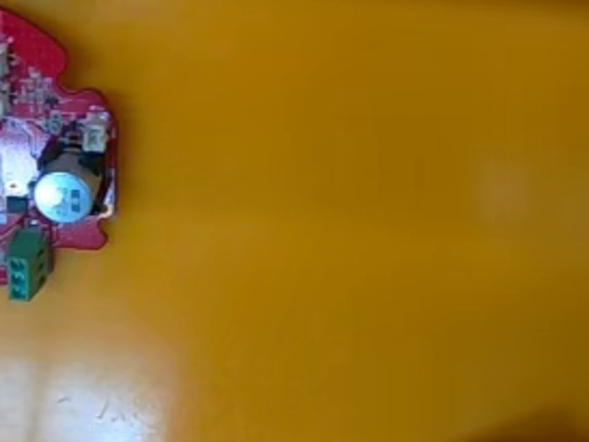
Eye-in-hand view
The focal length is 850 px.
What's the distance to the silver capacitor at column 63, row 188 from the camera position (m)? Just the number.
0.220
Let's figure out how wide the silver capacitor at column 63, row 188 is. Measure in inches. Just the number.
0.7
